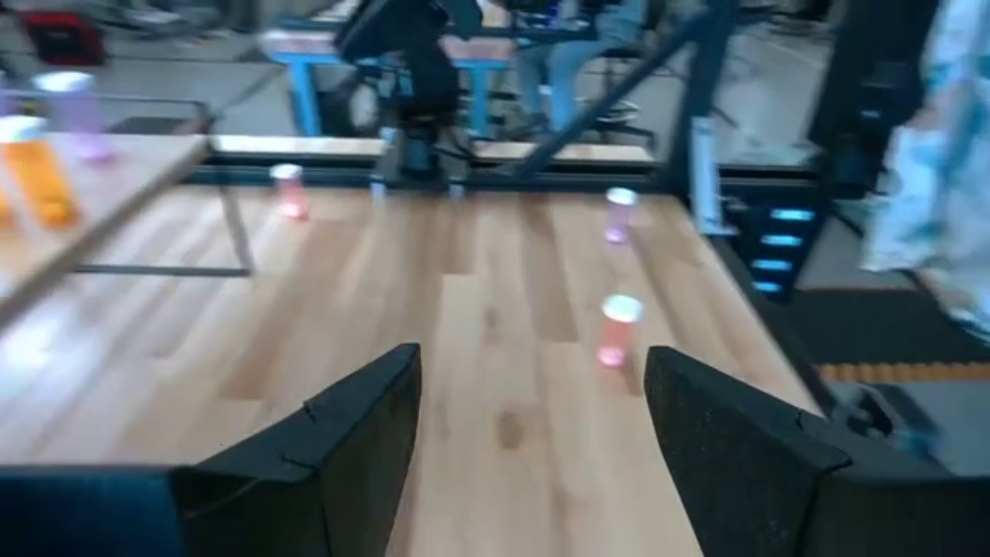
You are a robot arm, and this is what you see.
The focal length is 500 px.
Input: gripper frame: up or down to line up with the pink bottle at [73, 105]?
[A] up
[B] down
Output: [A] up
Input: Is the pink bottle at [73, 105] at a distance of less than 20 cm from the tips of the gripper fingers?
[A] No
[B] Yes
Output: [A] No
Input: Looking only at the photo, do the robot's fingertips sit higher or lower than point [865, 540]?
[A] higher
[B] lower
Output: [A] higher
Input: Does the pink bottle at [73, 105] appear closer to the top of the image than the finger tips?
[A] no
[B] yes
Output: [B] yes
